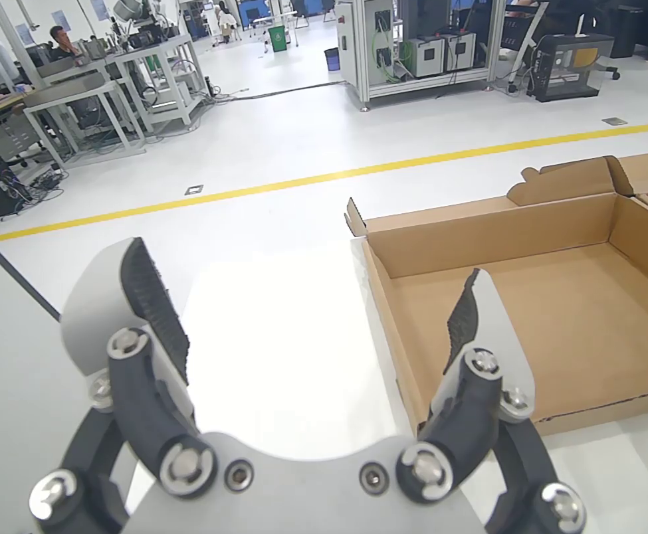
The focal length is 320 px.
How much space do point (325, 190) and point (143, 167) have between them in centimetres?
185.1

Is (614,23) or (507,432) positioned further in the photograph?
(614,23)

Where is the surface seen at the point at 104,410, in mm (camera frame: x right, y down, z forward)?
(-54, 35, 74)

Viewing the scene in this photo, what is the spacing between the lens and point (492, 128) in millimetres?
2278

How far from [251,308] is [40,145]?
450.0 cm

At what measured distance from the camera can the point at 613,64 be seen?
301.2cm

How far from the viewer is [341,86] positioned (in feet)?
11.621

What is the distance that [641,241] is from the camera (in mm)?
361

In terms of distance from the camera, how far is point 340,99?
10.484ft

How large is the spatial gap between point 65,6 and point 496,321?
20.110 ft

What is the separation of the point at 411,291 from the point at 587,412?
19.6 centimetres

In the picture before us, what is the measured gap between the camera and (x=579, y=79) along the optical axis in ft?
8.425

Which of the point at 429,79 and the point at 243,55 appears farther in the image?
the point at 243,55

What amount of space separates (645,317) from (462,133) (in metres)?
2.313

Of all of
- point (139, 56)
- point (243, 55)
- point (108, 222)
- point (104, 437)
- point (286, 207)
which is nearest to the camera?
point (104, 437)

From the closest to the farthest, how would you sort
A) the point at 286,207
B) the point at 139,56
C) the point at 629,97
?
the point at 286,207 < the point at 629,97 < the point at 139,56

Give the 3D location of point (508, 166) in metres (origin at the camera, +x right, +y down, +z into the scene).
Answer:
(1.093, -0.595, 1.889)

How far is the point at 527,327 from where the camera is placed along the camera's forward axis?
1.102 feet

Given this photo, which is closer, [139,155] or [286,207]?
[286,207]

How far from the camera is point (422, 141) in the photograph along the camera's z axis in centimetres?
226.0

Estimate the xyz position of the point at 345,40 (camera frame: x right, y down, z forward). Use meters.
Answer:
(0.205, -2.072, 2.803)

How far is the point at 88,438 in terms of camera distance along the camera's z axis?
7.2 cm

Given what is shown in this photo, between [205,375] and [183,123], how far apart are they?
388.5 cm
